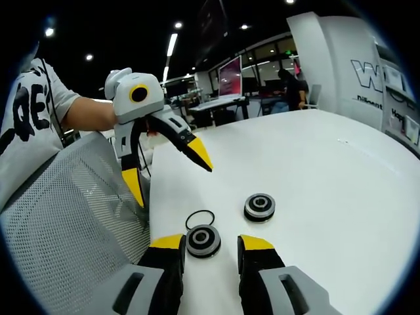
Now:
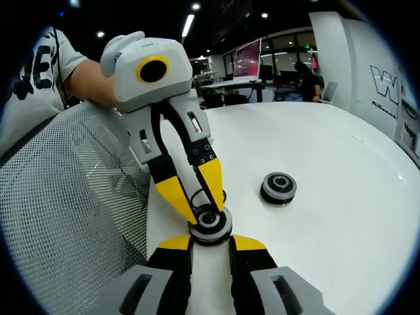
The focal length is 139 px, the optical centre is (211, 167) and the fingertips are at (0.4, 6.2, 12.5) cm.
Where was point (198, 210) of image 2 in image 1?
[192, 231]
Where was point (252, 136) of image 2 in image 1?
[237, 158]
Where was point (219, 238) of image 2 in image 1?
[209, 252]
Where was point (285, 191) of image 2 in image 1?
[264, 209]
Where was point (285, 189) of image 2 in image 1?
[265, 208]
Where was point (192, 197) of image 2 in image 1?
[187, 220]
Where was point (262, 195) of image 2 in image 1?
[245, 215]
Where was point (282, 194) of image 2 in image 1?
[262, 213]
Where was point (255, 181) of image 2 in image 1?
[239, 202]
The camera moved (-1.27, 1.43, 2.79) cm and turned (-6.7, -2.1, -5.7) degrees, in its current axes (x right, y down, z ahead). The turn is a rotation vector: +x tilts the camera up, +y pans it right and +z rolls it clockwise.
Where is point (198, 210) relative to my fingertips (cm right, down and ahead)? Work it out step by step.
Same point in image 1: (192, 231)
Lens distortion: small
Without the rotation = (192, 231) rotated by (6.7, 2.1, 5.7) degrees = (193, 210)
Shift in x = 193 - 198 = -5 px, too small to triangulate
Estimated depth: about 13.1 cm
Right of the camera = (x - centre x) * depth / focal length = (198 - 211) * 13.1 / 139 = -1.2 cm
Down from the camera = (y - centre y) * depth / focal length = (210 - 167) * 13.1 / 139 = 4.1 cm
From the fingertips = (right, down, depth) - fingertips = (-1.2, 4.1, 13.1) - (0.4, 6.2, 12.5) = (-1.6, -2.1, 0.6) cm
If I closed now, would that point be between the fingertips? no
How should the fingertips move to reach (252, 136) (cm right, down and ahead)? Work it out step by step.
Same point in image 1: (237, 158)
Lens distortion: small
Without the rotation = (237, 158) rotated by (6.7, 2.1, 5.7) degrees = (244, 144)
Shift in x = 244 - 252 = -8 px, too small to triangulate
Estimated depth: about 29.3 cm
Right of the camera: about 9.2 cm
Down from the camera: about -6.8 cm
From the fingertips = (right, down, depth) - fingertips = (9.2, -6.8, 29.3) - (0.4, 6.2, 12.5) = (8.8, -13.0, 16.8) cm
If I closed now, would that point be between the fingertips? no
